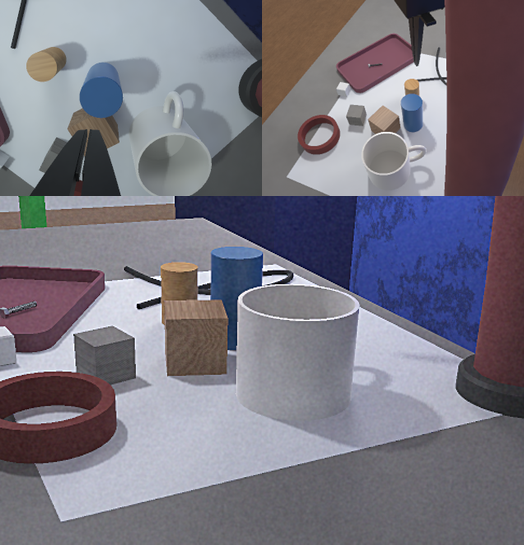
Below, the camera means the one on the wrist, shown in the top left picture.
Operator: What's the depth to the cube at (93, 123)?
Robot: 26.8 centimeters
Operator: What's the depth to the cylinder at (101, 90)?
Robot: 21.7 centimeters
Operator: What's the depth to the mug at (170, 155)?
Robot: 35.1 centimeters
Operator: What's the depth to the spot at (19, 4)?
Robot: 24.9 centimeters
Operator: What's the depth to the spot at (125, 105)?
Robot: 31.8 centimeters
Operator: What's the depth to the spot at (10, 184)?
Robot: 34.5 centimeters
